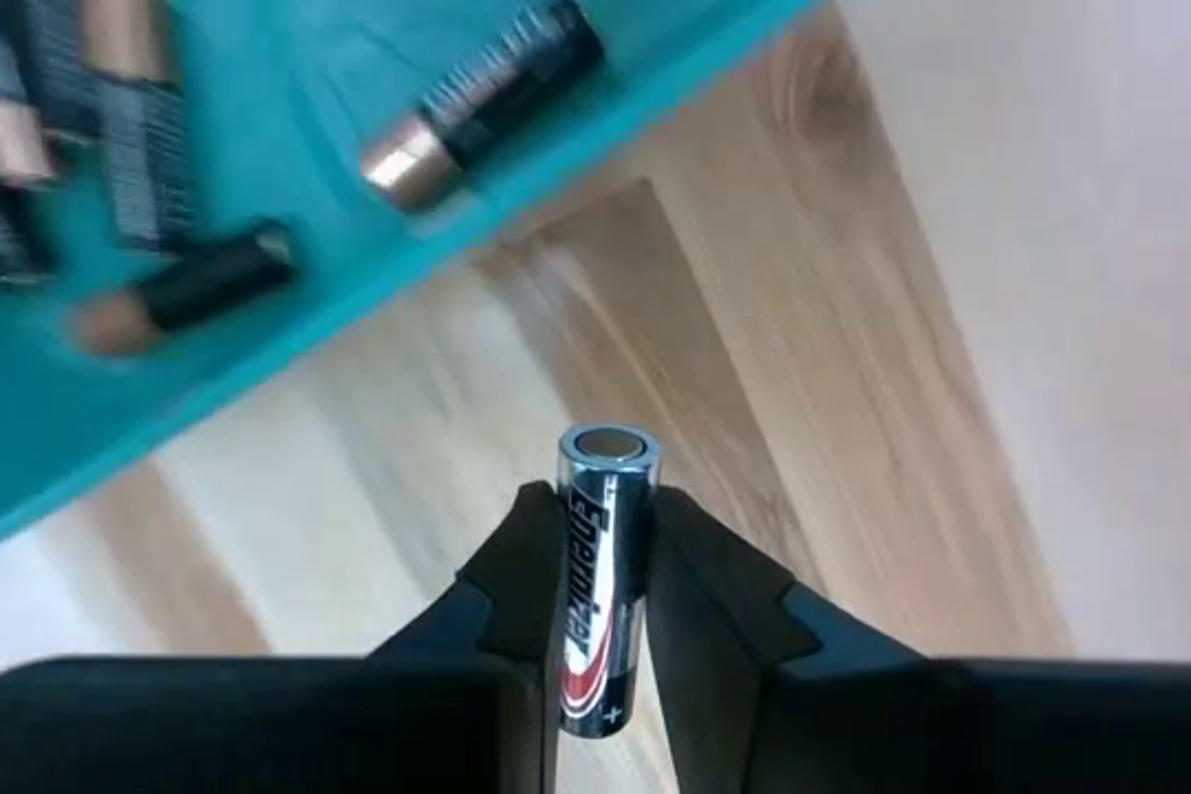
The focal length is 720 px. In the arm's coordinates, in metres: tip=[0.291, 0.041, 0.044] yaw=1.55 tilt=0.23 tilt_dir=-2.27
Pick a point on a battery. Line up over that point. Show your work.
Battery: at (605, 578)
Spot straight below the gripper: (608, 530)
Error right in the picture ≈ 0.001 m
Error up in the picture ≈ -0.001 m
Picture right, in the arm's axes = (cos(yaw), sin(yaw)) = (cos(1.55), sin(1.55)) = (0.021, 1.000)
Picture up, in the arm's axes = (-sin(yaw), cos(yaw)) = (-1.000, 0.021)
Move = error right * picture right + error up * picture up = 0.001 * (0.021, 1.000) + (-0.001) * (-1.000, 0.021) = (0.001, 0.001) m
New position = tip + move = (0.291, 0.041) + (0.001, 0.001) = (0.292, 0.042) m
Length of the move = sqrt(0.001^2 + 0.001^2) = 0.001 m
Already lined up (within 0.02 m)? 0.001 < 0.02, so yes
